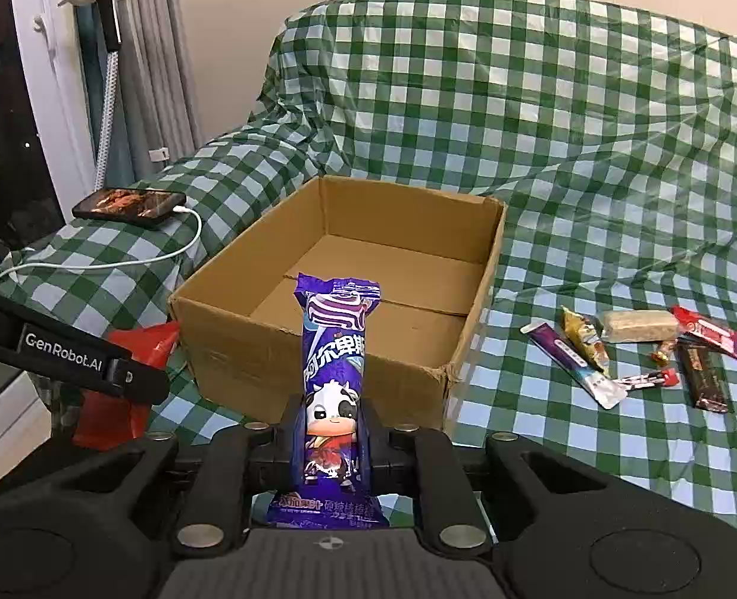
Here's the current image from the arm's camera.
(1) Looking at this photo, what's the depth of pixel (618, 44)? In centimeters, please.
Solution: About 59.4 centimeters from the camera.
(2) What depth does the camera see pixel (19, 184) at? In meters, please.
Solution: Roughly 1.001 meters from the viewpoint.
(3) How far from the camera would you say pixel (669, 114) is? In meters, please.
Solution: Roughly 0.585 meters from the viewpoint.
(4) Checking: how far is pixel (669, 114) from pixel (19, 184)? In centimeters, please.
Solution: It's about 161.0 centimeters.
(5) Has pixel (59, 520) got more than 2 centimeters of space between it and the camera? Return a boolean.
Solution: true
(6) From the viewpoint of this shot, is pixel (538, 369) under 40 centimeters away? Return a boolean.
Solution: false
